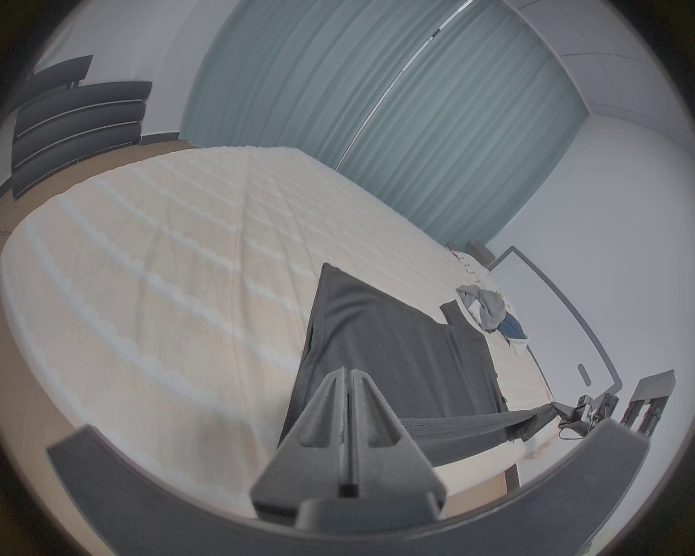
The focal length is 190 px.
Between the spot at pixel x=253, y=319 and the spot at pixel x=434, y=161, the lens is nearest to the spot at pixel x=253, y=319.
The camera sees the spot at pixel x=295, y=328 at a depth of 23 centimeters.
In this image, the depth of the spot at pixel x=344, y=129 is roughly 126 centimeters.
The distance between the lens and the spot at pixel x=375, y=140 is 130 centimeters.
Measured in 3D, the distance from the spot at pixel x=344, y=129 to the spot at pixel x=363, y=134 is 16 centimeters.
